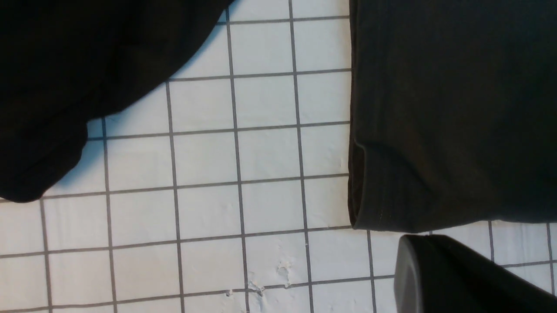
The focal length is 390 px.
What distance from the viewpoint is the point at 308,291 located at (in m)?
0.30

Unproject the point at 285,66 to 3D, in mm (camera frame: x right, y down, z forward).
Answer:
(4, -71, 294)

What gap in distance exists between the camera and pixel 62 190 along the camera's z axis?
286 mm

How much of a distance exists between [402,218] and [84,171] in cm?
23.0

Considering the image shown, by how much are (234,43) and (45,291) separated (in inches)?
8.95

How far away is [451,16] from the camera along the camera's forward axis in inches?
11.47

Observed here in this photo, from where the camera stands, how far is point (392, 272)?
0.30m

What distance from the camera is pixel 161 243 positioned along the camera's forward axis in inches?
11.42

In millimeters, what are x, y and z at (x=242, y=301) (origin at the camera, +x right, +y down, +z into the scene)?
(-28, 104, 293)

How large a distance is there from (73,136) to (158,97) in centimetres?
6.3

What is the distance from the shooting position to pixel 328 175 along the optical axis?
29.9 cm

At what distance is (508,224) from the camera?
30.7 centimetres

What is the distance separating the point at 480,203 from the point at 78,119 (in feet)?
0.89

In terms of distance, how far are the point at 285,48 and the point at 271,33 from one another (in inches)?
0.58

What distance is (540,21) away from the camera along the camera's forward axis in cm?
29.4

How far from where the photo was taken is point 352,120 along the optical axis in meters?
0.29

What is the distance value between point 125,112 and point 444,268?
254 mm

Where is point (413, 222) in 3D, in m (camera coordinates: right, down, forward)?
(0.093, 0.043, 0.275)
